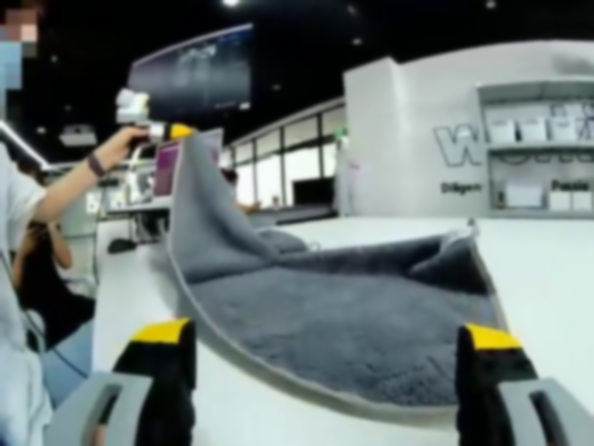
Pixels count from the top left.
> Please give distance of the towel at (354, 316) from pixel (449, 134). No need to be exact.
284 cm
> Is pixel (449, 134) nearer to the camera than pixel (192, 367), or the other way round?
pixel (192, 367)
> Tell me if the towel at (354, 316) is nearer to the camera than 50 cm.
yes
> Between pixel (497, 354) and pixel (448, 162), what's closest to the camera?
pixel (497, 354)
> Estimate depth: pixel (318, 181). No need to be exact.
393 cm
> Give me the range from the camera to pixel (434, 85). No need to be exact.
230 cm
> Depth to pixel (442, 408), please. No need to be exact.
8 cm
